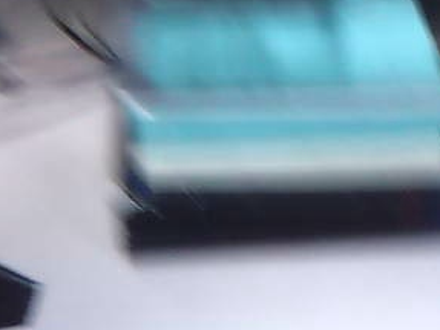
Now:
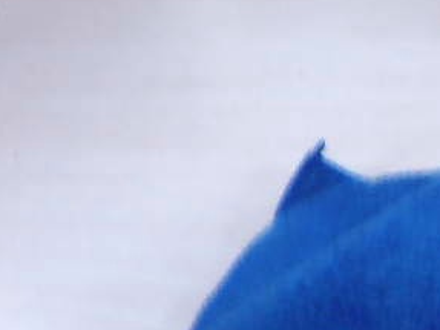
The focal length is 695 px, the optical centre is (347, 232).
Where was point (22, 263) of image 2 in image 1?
out of view
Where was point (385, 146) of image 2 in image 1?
out of view
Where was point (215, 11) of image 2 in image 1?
out of view
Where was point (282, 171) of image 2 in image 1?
out of view
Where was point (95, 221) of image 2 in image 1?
out of view
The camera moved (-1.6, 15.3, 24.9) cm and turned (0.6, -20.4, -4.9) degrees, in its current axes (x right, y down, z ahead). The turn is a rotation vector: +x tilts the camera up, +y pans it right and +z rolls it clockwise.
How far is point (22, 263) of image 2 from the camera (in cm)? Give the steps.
In image 1: out of view, so can't triangulate
Depth by eye: about 24.4 cm
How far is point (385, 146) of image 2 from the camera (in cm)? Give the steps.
In image 1: out of view, so can't triangulate
Depth by eye: about 26.3 cm
